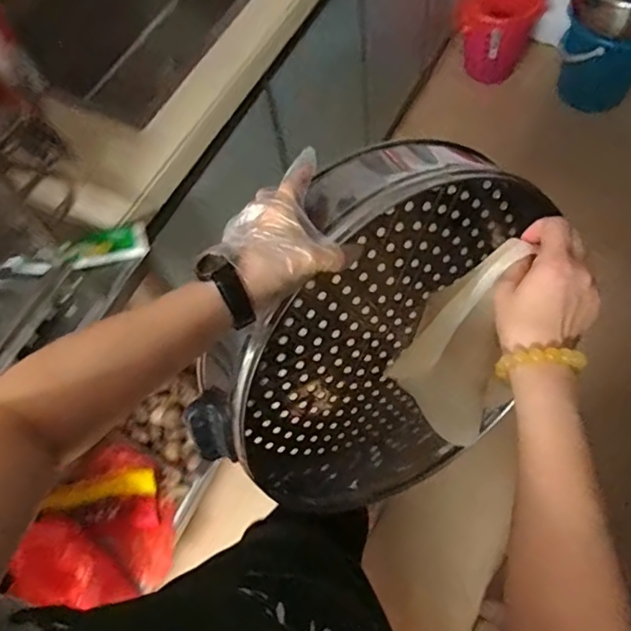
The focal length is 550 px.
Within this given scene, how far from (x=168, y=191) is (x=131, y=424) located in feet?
2.187

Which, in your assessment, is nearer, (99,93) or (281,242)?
(281,242)

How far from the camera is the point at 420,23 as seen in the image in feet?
5.864

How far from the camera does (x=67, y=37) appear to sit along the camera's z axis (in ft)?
4.412

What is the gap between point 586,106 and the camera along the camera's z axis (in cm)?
175.2

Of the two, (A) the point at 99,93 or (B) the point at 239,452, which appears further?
(A) the point at 99,93

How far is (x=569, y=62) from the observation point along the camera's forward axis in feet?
5.709

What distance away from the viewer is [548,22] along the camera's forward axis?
1.902 meters

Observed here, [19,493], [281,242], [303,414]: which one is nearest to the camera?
[19,493]

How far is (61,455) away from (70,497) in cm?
100.9

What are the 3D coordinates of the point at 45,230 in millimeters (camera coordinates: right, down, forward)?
(-329, -102, 717)

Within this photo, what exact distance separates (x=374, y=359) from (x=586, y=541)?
0.478 metres

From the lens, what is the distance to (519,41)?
186.7 centimetres

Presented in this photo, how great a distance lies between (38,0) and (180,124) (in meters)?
0.597

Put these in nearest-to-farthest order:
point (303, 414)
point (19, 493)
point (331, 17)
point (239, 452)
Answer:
point (19, 493)
point (239, 452)
point (303, 414)
point (331, 17)

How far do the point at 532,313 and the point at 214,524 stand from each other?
1208mm

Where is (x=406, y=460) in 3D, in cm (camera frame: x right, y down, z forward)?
(17.1, 26.7, 97.7)

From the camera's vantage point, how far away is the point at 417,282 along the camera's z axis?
737mm

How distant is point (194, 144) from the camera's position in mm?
941

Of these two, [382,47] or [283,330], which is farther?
[382,47]

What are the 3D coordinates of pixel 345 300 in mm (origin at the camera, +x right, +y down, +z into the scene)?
(42, -16, 693)

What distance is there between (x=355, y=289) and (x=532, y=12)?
159.6 cm

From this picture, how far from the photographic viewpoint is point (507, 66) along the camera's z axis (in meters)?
1.949
